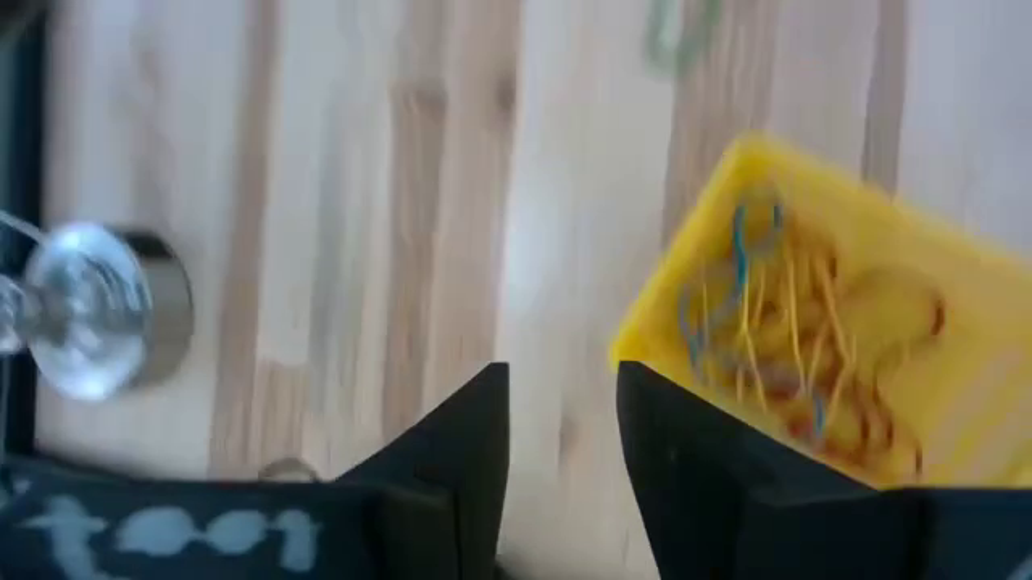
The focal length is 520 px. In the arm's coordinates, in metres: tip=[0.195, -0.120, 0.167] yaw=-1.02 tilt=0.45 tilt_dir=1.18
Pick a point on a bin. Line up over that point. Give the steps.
Bin: at (823, 323)
Spot straight below the gripper: (630, 332)
Error right in the image ≈ 0.092 m
Error up in the image ≈ 0.006 m
Image right, in the arm's axes = (cos(yaw), sin(yaw)) = (cos(-1.02), sin(-1.02)) = (0.523, -0.852)
Image up, in the arm's axes = (-sin(yaw), cos(yaw)) = (0.852, 0.523)
Move = error right × image right + error up × image up = 0.092 × (0.523, -0.852) + 0.006 × (0.852, 0.523) = (0.053, -0.075) m
Target = tip + move = (0.195, -0.120) + (0.053, -0.075) = (0.248, -0.195) m
Length of the move = √(0.053² + (-0.075)²) = 0.092 m
Lined up already (within 0.02 m)? 0.092 ≥ 0.02, so no
